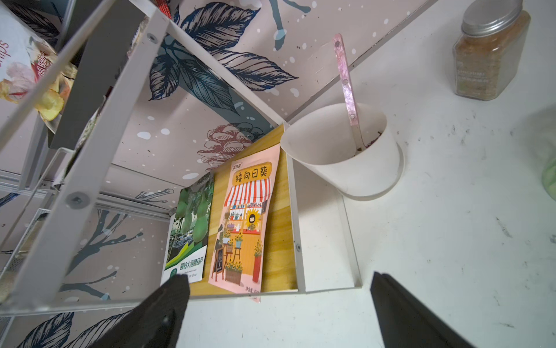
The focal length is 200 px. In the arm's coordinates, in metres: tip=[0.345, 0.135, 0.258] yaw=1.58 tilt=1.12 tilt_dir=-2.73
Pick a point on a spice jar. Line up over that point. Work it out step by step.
Spice jar: at (489, 46)
Going straight down, the gripper lands at: (397, 289)
Offset right in the image ≈ 0.167 m
Offset up in the image ≈ 0.215 m
Image right, in the arm's axes = (cos(yaw), sin(yaw)) = (cos(1.58), sin(1.58)) = (-0.009, 1.000)
Image up, in the arm's axes = (-sin(yaw), cos(yaw)) = (-1.000, -0.009)
Move = offset right × image right + offset up × image up = 0.167 × (-0.009, 1.000) + 0.215 × (-1.000, -0.009) = (-0.217, 0.165) m
Goal = tip + move = (0.345, 0.135) + (-0.217, 0.165) = (0.128, 0.300) m
Length of the move = √((-0.217)² + 0.165²) = 0.273 m
Already lined up (within 0.02 m)? 0.273 ≥ 0.02, so no
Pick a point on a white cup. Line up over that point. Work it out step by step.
White cup: at (319, 135)
Going straight down, the gripper lands at: (397, 289)
Offset right in the image ≈ -0.036 m
Offset up in the image ≈ 0.193 m
Image right, in the arm's axes = (cos(yaw), sin(yaw)) = (cos(1.58), sin(1.58)) = (-0.009, 1.000)
Image up, in the arm's axes = (-sin(yaw), cos(yaw)) = (-1.000, -0.009)
Move = offset right × image right + offset up × image up = -0.036 × (-0.009, 1.000) + 0.193 × (-1.000, -0.009) = (-0.193, -0.038) m
Goal = tip + move = (0.345, 0.135) + (-0.193, -0.038) = (0.152, 0.097) m
Length of the move = √((-0.193)² + (-0.038)²) = 0.197 m
Already lined up (within 0.02 m)? 0.197 ≥ 0.02, so no
